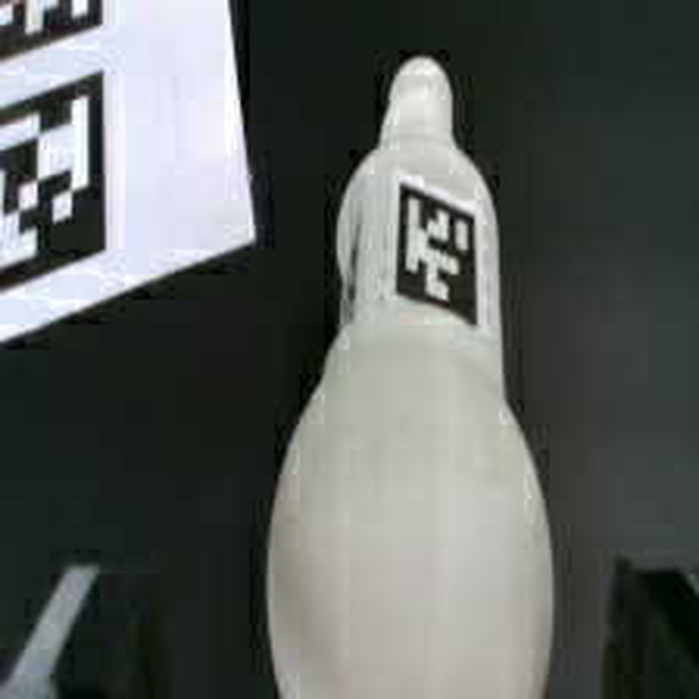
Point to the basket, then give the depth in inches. Not in this picture.
How far does point 160,422 lie from the point of view of this shot, in inches? Around 6.0 inches.
Give me the depth of the bulb at 407,469. (Unit: inches) Around 3.3 inches.
At what distance from the camera does point 176,635 appear, in inches? Around 5.4 inches.
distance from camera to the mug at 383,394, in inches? Not found.
